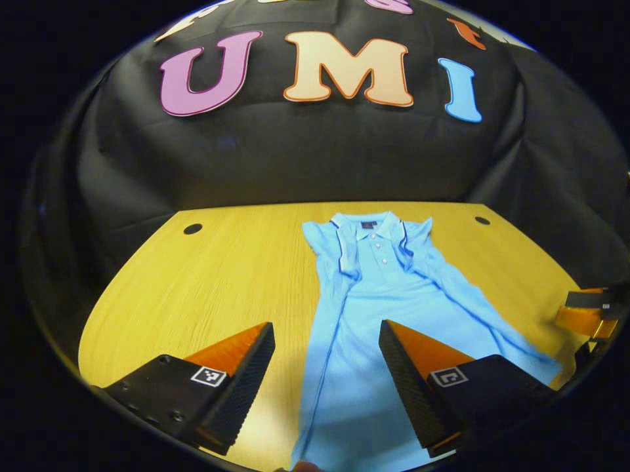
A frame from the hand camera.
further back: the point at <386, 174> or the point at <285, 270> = point at <386, 174>
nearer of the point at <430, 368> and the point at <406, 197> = point at <430, 368>
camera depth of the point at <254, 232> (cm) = 46
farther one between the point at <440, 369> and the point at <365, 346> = point at <365, 346>
